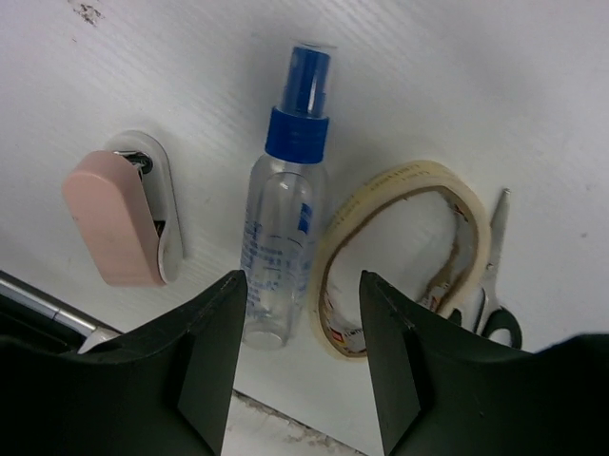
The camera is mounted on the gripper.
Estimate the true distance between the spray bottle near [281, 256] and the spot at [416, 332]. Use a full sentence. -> A string stretched from the spray bottle near [281, 256] to the spot at [416, 332] would measure 3.2 inches.
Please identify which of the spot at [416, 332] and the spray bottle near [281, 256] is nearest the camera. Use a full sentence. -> Weighing the spot at [416, 332] against the spray bottle near [281, 256] for camera distance, the nearer is the spot at [416, 332].
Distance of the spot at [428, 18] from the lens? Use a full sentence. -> The photo places the spot at [428, 18] at a depth of 5.4 inches.
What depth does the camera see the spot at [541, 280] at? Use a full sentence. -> The camera's distance to the spot at [541, 280] comes out to 7.5 inches.
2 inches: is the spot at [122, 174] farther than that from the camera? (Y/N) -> Y
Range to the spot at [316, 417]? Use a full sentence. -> In this image, the depth of the spot at [316, 417] is roughly 9.5 inches.
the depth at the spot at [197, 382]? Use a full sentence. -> Relative to the camera, the spot at [197, 382] sits at a depth of 3.4 inches.
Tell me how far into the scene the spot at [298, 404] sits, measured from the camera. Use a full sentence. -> The distance from the camera to the spot at [298, 404] is 9.2 inches.
